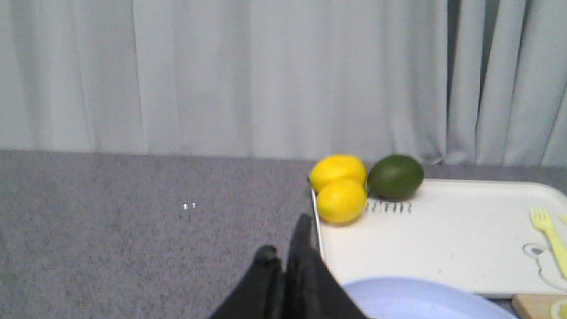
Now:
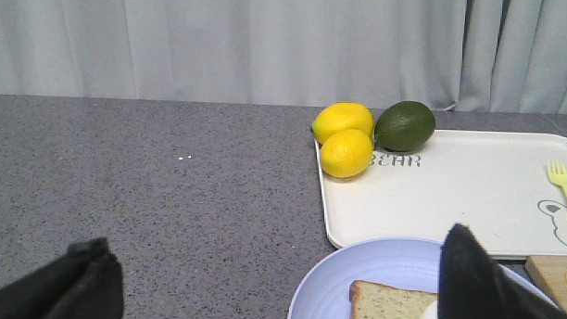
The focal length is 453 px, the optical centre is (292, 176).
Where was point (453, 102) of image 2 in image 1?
[441, 155]
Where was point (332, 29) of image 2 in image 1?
[326, 89]
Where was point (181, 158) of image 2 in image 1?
[185, 205]
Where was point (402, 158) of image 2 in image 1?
[394, 204]
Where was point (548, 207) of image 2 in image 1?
[532, 250]
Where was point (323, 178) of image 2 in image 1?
[320, 223]
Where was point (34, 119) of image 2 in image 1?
[48, 172]
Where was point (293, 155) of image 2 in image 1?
[291, 203]
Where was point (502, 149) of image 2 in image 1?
[488, 198]
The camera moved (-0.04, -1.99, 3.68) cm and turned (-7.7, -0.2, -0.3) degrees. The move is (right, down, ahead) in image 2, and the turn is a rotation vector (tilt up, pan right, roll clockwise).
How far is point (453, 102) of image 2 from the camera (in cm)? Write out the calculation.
Same point in image 1: (441, 155)
Lens distortion: small
With the camera's turn undone = (441, 155) rotated by (7.7, 0.2, 0.3) degrees = (445, 94)
Disparity in x = 445 − 453 = -8 px, too small to triangulate
Depth by eye ≈ 76.3 cm
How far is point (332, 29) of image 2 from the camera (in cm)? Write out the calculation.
Same point in image 1: (326, 89)
Lens distortion: small
With the camera's turn undone = (326, 89) rotated by (7.7, 0.2, 0.3) degrees = (329, 24)
Disparity in y = 24 − 29 = -5 px, too small to triangulate
Depth by eye ≈ 69.0 cm
